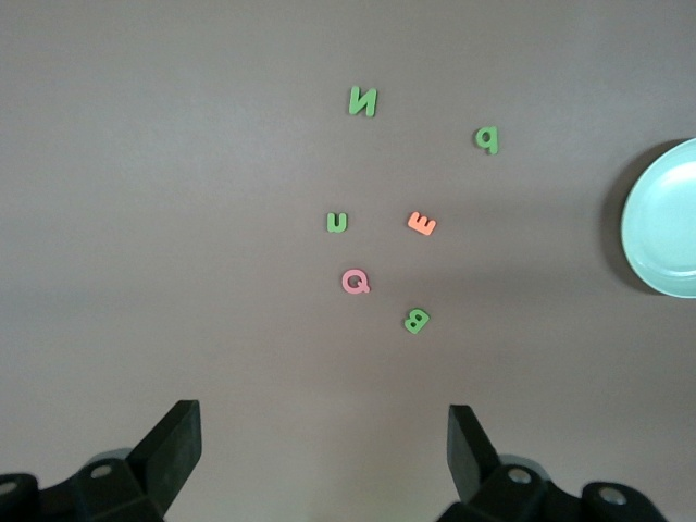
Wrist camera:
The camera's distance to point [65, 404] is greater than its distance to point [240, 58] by 11 centimeters.
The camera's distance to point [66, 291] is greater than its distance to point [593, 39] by 8 centimeters.
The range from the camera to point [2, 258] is 55 centimeters.
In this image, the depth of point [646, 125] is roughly 51 centimeters.
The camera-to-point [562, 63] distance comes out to 49 centimeters.
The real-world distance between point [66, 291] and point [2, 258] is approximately 9 centimeters.
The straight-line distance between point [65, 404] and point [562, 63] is 80 centimeters.
